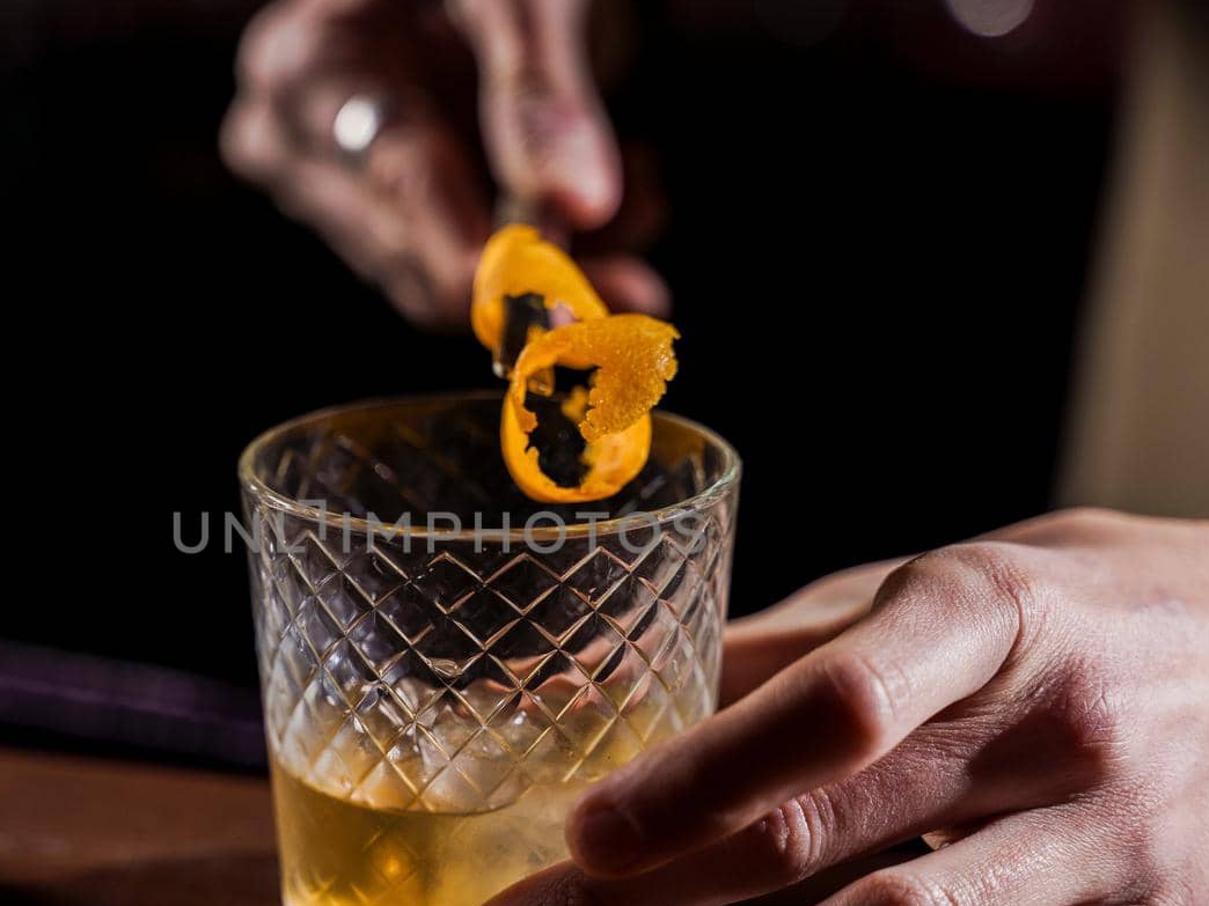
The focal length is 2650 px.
the orange peel garnish at (580,348) distance from viewpoint: 44.6 cm.
distance camera to the glass rim at (481,533): 42.1 cm.
point (1091,886) range from camera: 44.1 cm.
estimated depth of point (1191,645): 46.3 cm.
point (559,900) z distance from camera: 42.5 cm.
depth at point (1152,611): 46.2 cm.
